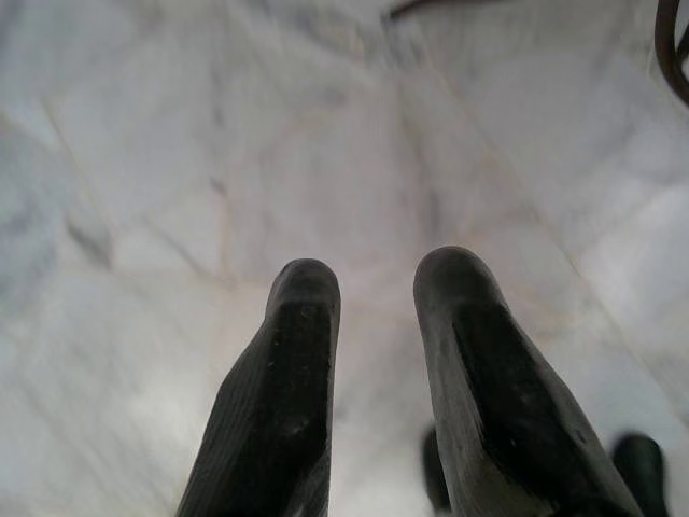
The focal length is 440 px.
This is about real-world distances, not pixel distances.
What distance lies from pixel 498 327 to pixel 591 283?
0.70m

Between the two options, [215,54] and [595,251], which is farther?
[215,54]

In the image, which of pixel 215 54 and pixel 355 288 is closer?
pixel 355 288

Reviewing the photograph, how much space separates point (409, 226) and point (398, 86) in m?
0.27

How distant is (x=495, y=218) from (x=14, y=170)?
89.1 centimetres

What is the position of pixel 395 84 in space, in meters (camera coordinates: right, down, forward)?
(0.089, -0.315, 0.788)

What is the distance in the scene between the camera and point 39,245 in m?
0.79

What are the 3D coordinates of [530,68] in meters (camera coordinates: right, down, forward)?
(0.354, -0.366, 0.832)

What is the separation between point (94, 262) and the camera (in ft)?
2.51

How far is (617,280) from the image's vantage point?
66.7 cm

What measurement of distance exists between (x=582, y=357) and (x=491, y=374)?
2.244ft

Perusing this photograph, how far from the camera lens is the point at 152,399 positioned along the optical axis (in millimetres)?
702

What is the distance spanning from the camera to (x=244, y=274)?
72.3 centimetres

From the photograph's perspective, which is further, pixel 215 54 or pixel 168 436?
pixel 215 54

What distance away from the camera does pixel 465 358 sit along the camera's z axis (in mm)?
65

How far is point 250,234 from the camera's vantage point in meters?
0.74

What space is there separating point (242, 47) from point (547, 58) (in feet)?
1.95

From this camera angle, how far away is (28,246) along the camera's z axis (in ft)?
2.60

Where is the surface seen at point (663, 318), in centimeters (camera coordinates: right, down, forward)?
(47.7, 9.1, 64.8)

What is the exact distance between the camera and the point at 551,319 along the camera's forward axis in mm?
660

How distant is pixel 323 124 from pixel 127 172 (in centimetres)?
37.5
